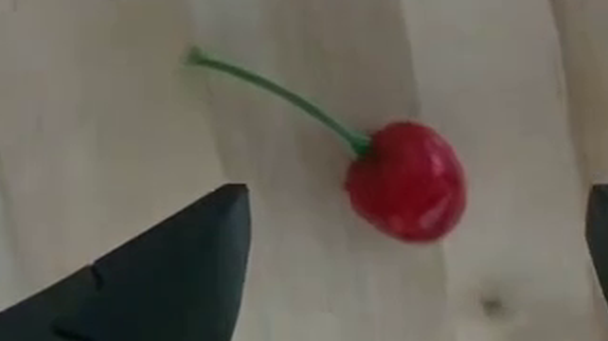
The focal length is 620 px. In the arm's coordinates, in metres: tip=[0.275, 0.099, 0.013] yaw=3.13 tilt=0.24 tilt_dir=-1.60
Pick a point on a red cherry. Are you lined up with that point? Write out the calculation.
Red cherry: at (404, 179)
Spot straight below the gripper: (432, 193)
Error right in the picture ≈ -0.006 m
Error up in the picture ≈ 0.003 m
Picture right, in the arm's axes = (cos(yaw), sin(yaw)) = (cos(3.13), sin(3.13)) = (-1.000, 0.012)
Picture up, in the arm's axes = (-sin(yaw), cos(yaw)) = (-0.012, -1.000)
Move = error right × picture right + error up × picture up = -0.006 × (-1.000, 0.012) + 0.003 × (-0.012, -1.000) = (0.006, -0.003) m
New position = tip + move = (0.275, 0.099) + (0.006, -0.003) = (0.281, 0.096) m
Length of the move = √(0.006² + (-0.003)²) = 0.007 m
Lined up (within 0.02 m)? 0.007 < 0.02, so yes
